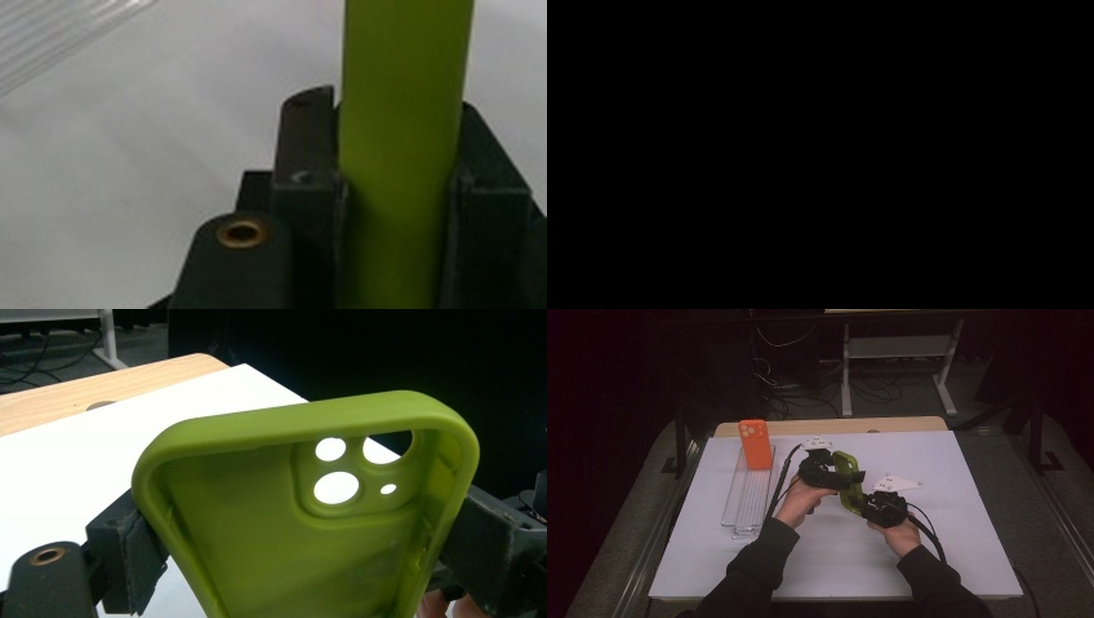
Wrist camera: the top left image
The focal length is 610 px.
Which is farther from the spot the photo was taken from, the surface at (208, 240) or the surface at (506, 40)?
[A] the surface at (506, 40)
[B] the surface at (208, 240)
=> [A]
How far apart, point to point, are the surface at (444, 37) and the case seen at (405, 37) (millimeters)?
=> 5 millimeters.
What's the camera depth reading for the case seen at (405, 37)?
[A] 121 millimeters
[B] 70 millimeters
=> [B]
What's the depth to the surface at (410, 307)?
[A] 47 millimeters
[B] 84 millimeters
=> [B]
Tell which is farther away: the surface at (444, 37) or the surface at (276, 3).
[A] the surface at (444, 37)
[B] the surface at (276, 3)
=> [B]
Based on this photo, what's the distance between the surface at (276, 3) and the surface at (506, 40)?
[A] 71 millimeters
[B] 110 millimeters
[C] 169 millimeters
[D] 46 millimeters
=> [B]
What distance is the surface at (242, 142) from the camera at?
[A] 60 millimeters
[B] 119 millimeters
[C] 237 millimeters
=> [C]
